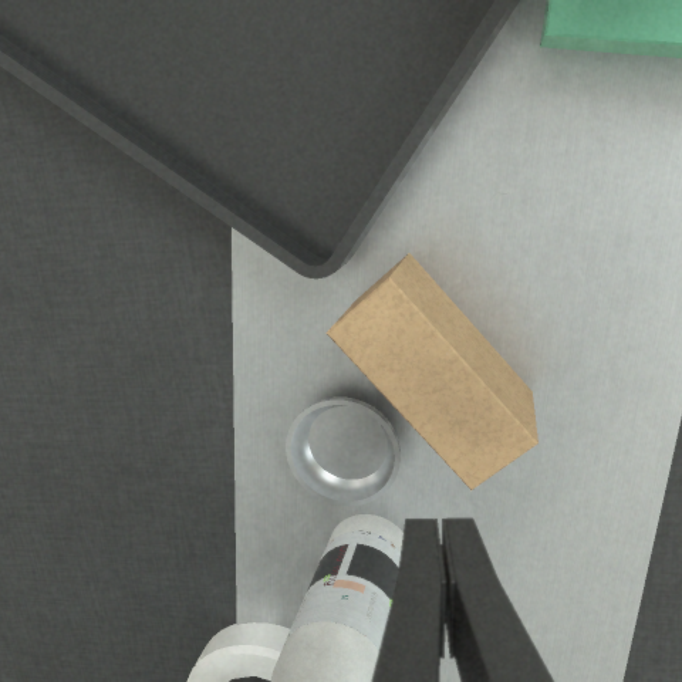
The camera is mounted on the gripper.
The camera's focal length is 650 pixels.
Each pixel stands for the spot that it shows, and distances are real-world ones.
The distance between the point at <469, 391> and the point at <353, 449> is 95 mm.
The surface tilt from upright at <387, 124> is 90 degrees.
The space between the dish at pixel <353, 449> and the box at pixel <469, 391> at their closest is 25 mm.
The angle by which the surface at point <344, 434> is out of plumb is 90 degrees.
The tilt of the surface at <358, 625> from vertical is 0 degrees.
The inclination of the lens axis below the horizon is 68 degrees.
